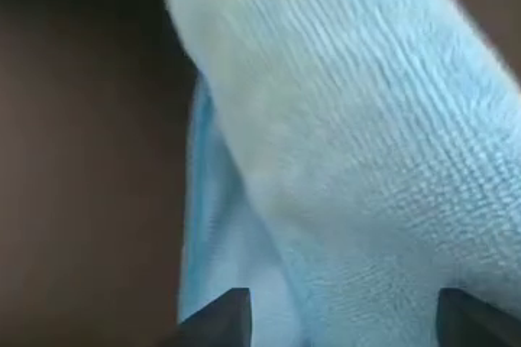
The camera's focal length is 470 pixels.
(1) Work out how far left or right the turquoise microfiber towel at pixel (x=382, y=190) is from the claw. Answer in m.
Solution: Right: 0.008 meters.
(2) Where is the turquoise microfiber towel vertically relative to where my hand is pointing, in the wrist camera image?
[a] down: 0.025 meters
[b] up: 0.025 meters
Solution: [b] up: 0.025 meters
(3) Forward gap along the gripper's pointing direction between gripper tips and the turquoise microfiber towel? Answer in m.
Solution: 0.009 meters.
